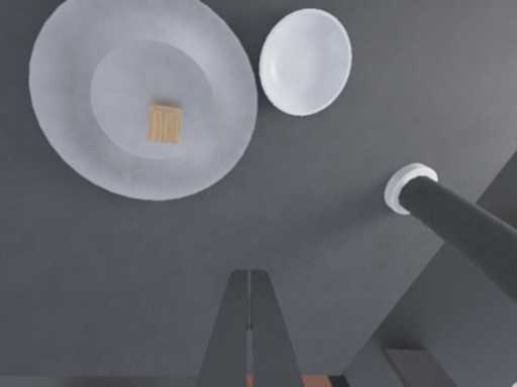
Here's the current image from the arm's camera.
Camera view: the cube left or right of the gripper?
Left
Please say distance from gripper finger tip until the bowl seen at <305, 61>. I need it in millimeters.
Approximately 318 mm
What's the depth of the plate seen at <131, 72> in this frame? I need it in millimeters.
Approximately 330 mm
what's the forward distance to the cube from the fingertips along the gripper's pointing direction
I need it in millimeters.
Approximately 224 mm
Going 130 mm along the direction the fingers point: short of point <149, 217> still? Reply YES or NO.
YES
